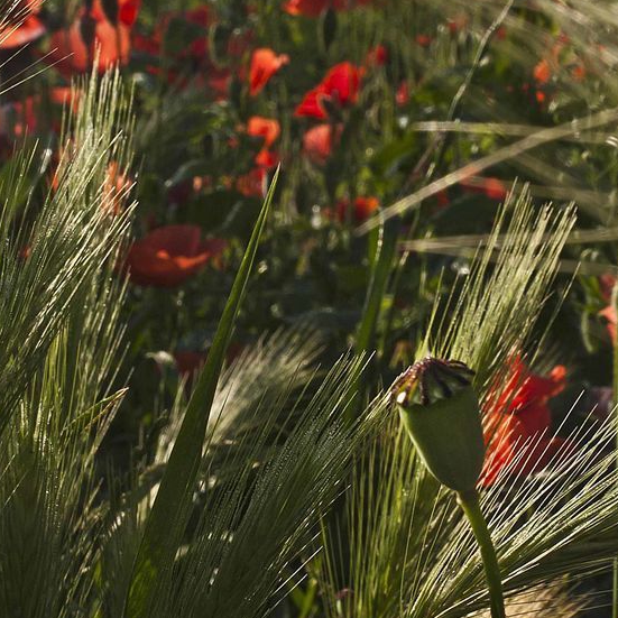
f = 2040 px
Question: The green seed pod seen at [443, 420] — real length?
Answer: 0.7in

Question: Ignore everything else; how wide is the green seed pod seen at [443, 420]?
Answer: 0.4in

